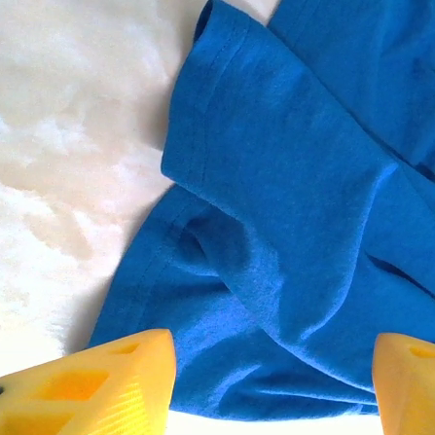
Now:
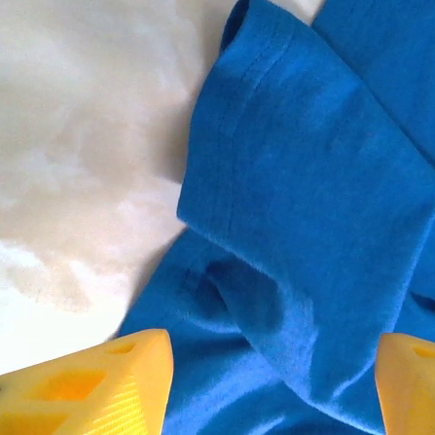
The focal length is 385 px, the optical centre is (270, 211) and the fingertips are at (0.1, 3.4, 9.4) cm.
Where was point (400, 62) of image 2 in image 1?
[342, 56]
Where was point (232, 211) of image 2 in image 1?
[205, 166]
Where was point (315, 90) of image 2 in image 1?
[270, 75]
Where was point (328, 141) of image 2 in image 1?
[284, 117]
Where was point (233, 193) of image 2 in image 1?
[205, 153]
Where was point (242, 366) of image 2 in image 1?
[220, 307]
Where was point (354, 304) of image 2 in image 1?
[315, 258]
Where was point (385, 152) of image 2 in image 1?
[331, 125]
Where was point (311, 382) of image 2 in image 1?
[280, 324]
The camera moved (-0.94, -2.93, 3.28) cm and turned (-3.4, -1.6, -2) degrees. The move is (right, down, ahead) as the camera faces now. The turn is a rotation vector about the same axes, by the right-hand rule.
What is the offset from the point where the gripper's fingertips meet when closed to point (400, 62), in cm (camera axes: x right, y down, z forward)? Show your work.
Same point in image 1: (342, 56)
Lens distortion: small
Without the rotation = (342, 56) rotated by (3.4, 1.6, 2) degrees = (361, 31)
Shift in x = 361 - 400 = -39 px
Pixels from centre = 361 - 270 = 91 px
Depth = (focal length * move right - pixels from centre * move ahead) / shift = (385 * (-0.94) - 91 * 3.28) / (-39) = (-361.9 - 298.48) / (-39) = -660.38 / (-39) = 16.9 cm
Right of the camera = (x - centre x) * depth / focal length = (400 - 270) * 16.9 / 385 = 5.7 cm
Down from the camera = (y - centre y) * depth / focal length = (62 - 211) * 16.9 / 385 = -6.5 cm
From the fingertips = (right, down, depth) - fingertips = (5.7, -6.5, 16.9) - (0.1, 3.4, 9.4) = (5.6, -9.9, 7.5) cm
Between the fingers? no
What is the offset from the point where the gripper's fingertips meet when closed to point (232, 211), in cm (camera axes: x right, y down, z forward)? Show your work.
Same point in image 1: (205, 166)
Lens distortion: small
Without the rotation = (205, 166) rotated by (3.4, 1.6, 2) degrees = (217, 141)
Shift in y = 141 - 211 = -70 px
Pixels from centre = 141 - 211 = -70 px
Depth = (focal length * move down - pixels from centre * move ahead) / shift = (385 * (-2.93) - (-70) * 3.28) / (-70) = (-1128.05 - (-229.6)) / (-70) = -898.45 / (-70) = 12.8 cm
Right of the camera = (x - centre x) * depth / focal length = (232 - 270) * 12.8 / 385 = -1.3 cm
Down from the camera = (y - centre y) * depth / focal length = (211 - 211) * 12.8 / 385 = 0.0 cm
From the fingertips = (right, down, depth) - fingertips = (-1.3, 0.0, 12.8) - (0.1, 3.4, 9.4) = (-1.4, -3.4, 3.4) cm
Between the fingers? no
